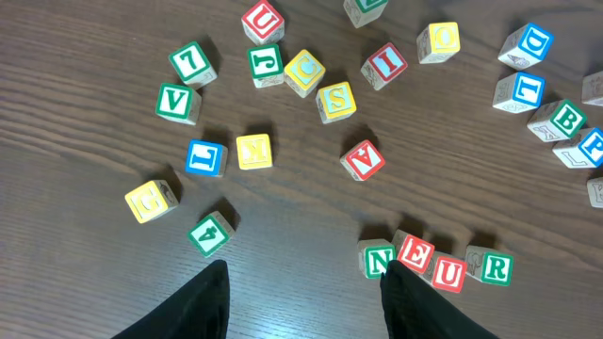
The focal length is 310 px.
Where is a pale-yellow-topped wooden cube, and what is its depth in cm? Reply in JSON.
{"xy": [304, 70], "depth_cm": 28.8}
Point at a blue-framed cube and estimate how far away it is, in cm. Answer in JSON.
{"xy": [208, 153], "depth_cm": 28.2}
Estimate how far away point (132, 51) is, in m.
0.309
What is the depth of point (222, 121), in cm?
31.3
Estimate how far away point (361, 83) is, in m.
0.322
